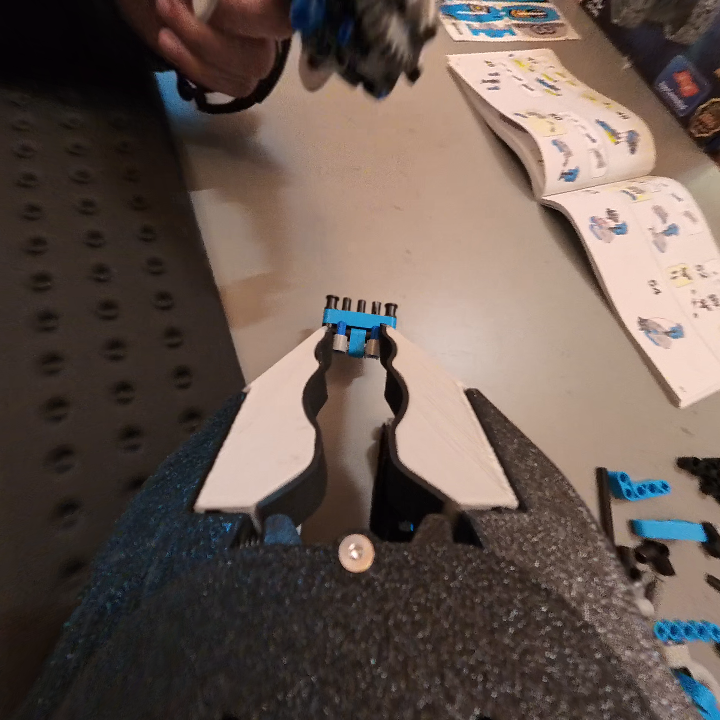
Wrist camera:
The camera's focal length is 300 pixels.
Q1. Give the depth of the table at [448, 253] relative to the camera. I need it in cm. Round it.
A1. About 22 centimetres.

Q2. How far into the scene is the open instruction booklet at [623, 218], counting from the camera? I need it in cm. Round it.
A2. Estimated at 24 centimetres.

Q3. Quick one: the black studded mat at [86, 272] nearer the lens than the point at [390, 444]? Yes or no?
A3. No.

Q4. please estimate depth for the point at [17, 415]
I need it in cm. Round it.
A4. It's 12 centimetres away.

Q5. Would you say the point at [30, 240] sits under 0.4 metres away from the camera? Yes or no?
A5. Yes.

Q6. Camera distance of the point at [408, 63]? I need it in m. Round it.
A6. Depth: 0.10 metres.

